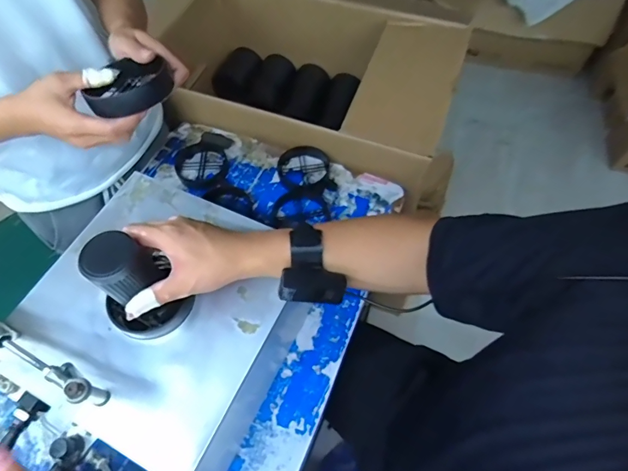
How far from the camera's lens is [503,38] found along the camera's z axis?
182.9 cm

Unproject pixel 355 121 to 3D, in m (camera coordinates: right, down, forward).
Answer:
(0.126, -0.345, 1.224)

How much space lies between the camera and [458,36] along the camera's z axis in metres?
0.899

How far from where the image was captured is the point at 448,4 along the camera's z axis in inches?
68.42

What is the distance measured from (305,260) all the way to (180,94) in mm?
546

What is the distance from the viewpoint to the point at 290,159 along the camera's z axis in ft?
2.637

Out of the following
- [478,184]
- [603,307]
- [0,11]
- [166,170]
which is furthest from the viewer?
[478,184]

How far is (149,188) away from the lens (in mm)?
578

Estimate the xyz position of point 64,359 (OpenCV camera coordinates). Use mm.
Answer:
(-290, 144, 469)

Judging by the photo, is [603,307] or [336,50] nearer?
[603,307]

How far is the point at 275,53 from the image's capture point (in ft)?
3.676

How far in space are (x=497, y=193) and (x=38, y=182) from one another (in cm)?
167.3

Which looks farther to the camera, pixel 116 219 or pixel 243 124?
pixel 243 124

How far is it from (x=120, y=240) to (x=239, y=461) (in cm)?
34.6

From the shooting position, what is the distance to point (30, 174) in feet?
2.127

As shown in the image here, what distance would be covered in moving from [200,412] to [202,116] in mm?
586

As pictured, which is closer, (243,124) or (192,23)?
(243,124)

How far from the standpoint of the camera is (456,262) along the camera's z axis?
41.5 cm

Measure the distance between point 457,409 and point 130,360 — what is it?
353mm

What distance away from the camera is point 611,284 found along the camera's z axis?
259mm

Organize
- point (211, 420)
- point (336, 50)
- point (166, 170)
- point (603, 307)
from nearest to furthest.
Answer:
point (603, 307)
point (211, 420)
point (166, 170)
point (336, 50)

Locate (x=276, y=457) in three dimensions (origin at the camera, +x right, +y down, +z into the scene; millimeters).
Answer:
(-52, 302, 550)

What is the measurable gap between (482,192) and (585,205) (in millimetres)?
419
